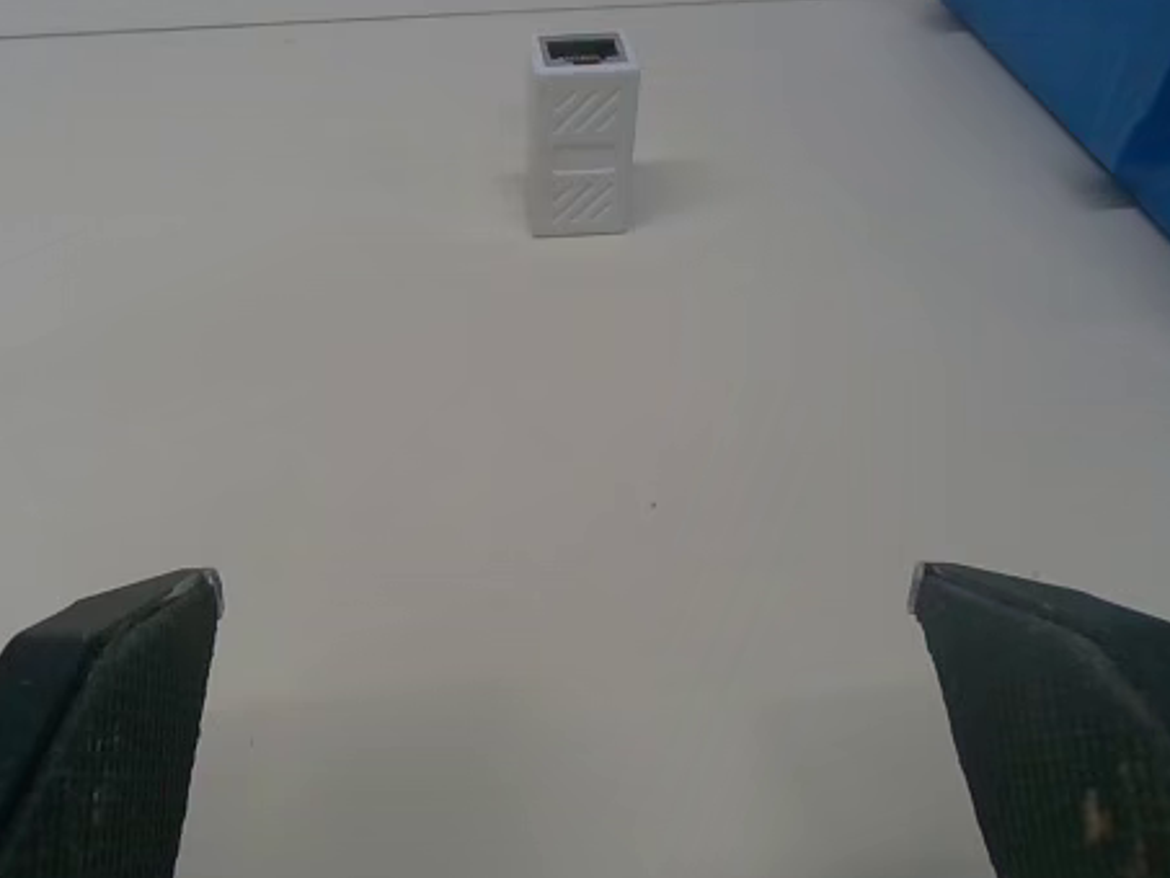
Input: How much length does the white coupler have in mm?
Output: 39 mm.
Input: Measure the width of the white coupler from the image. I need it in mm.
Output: 21 mm.
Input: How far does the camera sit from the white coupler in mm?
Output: 196 mm.
